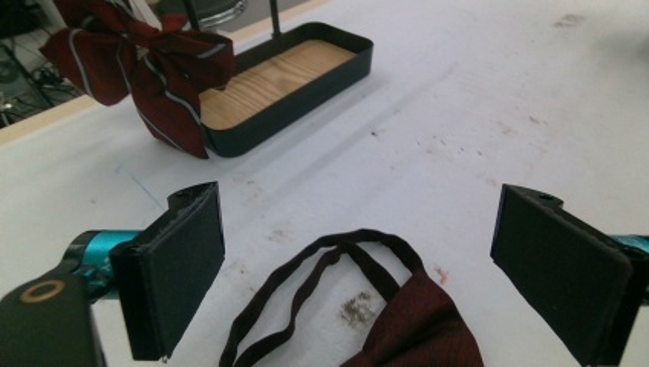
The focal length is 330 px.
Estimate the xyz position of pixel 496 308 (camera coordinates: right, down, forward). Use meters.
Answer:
(0.097, 0.071, 0.187)

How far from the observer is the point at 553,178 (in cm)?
25.1

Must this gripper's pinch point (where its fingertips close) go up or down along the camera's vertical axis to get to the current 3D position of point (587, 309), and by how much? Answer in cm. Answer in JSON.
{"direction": "down", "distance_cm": 1.8}

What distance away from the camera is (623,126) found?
0.29 m

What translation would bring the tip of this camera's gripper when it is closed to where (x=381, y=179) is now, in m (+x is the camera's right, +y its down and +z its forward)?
(0.034, -0.010, 0.143)

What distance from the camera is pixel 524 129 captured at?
29.0 centimetres

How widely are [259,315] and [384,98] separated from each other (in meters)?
0.23

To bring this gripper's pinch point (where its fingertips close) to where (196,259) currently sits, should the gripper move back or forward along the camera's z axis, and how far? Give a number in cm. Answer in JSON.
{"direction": "back", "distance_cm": 3.3}

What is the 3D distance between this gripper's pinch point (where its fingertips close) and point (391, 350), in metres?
0.09

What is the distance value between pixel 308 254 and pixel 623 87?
0.36m

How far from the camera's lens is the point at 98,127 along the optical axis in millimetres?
314

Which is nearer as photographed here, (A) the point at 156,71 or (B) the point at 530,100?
(A) the point at 156,71

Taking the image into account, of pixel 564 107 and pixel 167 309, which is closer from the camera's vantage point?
pixel 167 309

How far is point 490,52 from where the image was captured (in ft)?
1.26

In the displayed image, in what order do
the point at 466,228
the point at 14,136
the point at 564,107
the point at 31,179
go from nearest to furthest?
1. the point at 466,228
2. the point at 31,179
3. the point at 564,107
4. the point at 14,136

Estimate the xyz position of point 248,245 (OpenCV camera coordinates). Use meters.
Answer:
(-0.051, 0.041, 0.221)

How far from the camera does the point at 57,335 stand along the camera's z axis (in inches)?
1.89

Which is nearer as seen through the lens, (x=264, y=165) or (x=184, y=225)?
(x=184, y=225)

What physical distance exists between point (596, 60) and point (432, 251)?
32.9 cm

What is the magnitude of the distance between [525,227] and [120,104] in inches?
14.81

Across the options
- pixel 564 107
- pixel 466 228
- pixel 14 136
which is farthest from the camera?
pixel 14 136

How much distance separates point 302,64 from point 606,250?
33.7cm

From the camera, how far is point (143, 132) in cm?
30.7

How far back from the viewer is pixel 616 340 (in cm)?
6.1

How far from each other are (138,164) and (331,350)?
0.712ft

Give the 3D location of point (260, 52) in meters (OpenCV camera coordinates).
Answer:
(-0.069, -0.142, 0.360)

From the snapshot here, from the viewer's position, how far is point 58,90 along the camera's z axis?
149.3 centimetres
